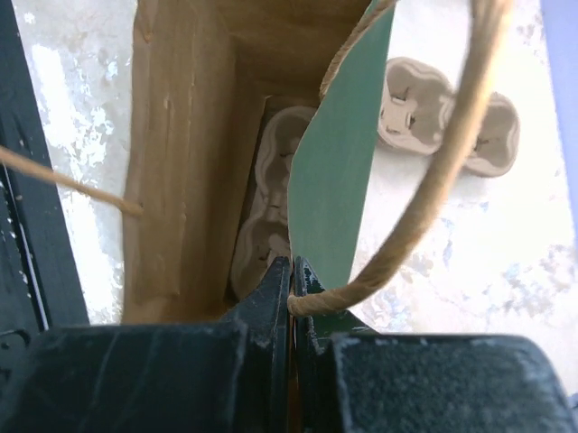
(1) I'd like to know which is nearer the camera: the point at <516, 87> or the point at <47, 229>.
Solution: The point at <47, 229>.
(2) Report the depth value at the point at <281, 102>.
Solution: 39.3 centimeters.
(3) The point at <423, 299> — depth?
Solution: 47.9 centimeters.
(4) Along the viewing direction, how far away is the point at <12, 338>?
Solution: 32.3 centimeters.
